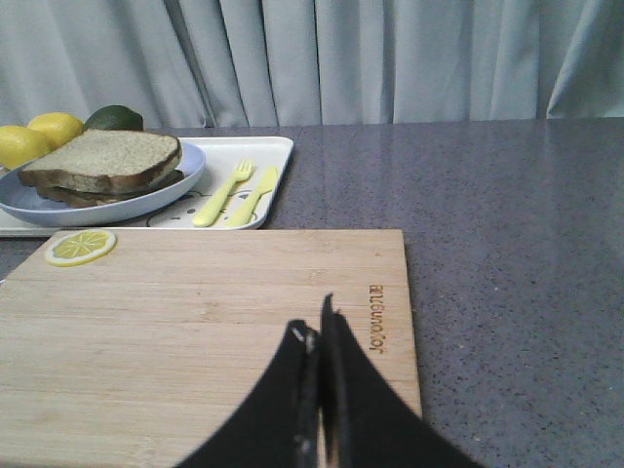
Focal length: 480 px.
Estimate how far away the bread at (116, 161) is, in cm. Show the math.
True span ≈ 15.0 cm
Edges: (38, 158), (176, 165)
Apparent span = √((176 - 38)² + (165 - 158)²) = 138 px
Depth = focal length × true span / apparent span = 480 × 15.0 / 138 = 52.2 cm
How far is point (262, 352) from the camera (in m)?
0.309
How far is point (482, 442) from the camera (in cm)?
26.2
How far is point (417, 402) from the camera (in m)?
0.268
